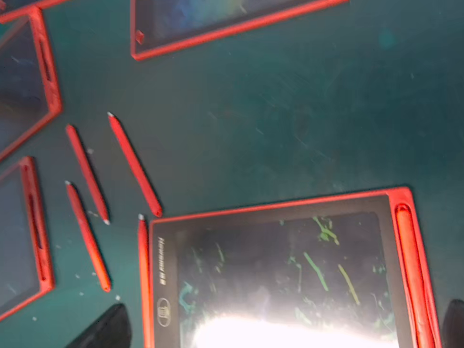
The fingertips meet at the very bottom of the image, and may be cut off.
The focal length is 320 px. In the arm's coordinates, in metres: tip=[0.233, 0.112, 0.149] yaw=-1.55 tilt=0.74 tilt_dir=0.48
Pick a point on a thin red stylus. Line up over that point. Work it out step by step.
Thin red stylus: at (70, 130)
Going straight down, the gripper lands at: (357, 258)
Error right in the picture ≈ -0.306 m
Error up in the picture ≈ 0.105 m
Picture right, in the arm's axes = (cos(yaw), sin(yaw)) = (cos(-1.55), sin(-1.55)) = (0.021, -1.000)
Picture up, in the arm's axes = (-sin(yaw), cos(yaw)) = (1.000, 0.021)
Move = error right × picture right + error up × picture up = -0.306 × (0.021, -1.000) + 0.105 × (1.000, 0.021) = (0.099, 0.308) m
Target = tip + move = (0.233, 0.112) + (0.099, 0.308) = (0.332, 0.420) m
Length of the move = √(0.099² + 0.308²) = 0.324 m
Lined up before the move (within 0.02 m)? 0.324 ≥ 0.02, so no
